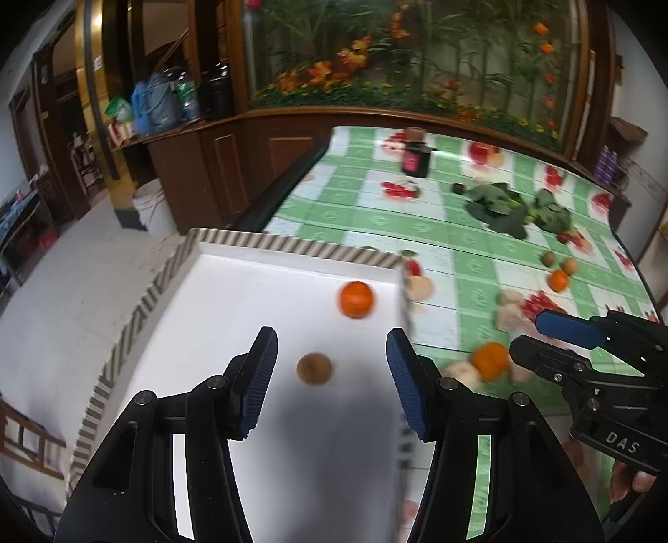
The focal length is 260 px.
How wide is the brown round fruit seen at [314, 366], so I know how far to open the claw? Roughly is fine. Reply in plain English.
The width of the brown round fruit seen at [314, 366] is 3 centimeters.

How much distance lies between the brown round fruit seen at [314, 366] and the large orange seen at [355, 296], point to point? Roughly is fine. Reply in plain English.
Taking depth into account, the brown round fruit seen at [314, 366] and the large orange seen at [355, 296] are 7 centimeters apart.

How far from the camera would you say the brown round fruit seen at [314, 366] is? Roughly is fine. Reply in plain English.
The camera's distance to the brown round fruit seen at [314, 366] comes out to 18 centimeters.

